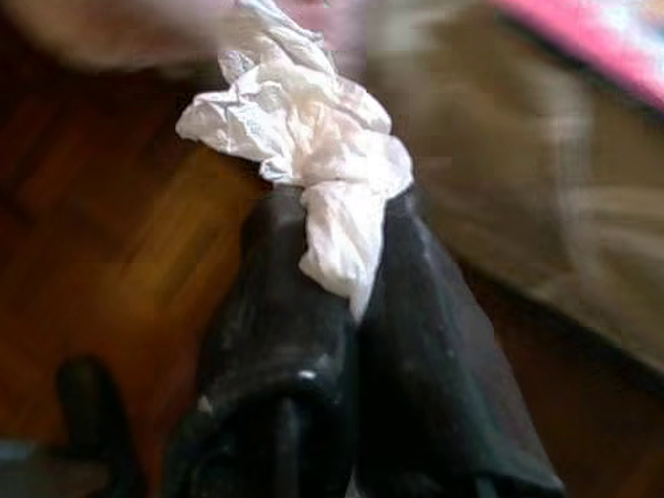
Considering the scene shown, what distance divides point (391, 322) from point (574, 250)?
0.274 metres

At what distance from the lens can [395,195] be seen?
73mm

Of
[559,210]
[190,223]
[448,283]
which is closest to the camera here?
[448,283]

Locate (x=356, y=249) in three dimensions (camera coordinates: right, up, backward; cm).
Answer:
(0.3, 0.0, -6.1)

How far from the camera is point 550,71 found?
241 millimetres

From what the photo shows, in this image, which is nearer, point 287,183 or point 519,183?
point 287,183

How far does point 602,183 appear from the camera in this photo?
26.3 centimetres

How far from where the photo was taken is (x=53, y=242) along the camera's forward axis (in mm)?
817

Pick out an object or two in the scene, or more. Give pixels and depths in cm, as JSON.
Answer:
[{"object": "crumpled tissue", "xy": [304, 144], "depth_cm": 7.7}, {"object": "parquet floor", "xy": [72, 242], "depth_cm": 80.7}]

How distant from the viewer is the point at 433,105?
26.9 centimetres

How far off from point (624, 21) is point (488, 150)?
8.0cm

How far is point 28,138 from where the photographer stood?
84.2cm

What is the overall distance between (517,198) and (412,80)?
0.086 m

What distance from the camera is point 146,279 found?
746 millimetres

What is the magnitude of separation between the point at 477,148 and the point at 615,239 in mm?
88

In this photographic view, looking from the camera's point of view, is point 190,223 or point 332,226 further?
point 190,223

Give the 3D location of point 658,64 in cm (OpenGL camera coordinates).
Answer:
(14.0, 8.0, -22.7)

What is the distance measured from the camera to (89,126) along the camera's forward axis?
0.827 metres
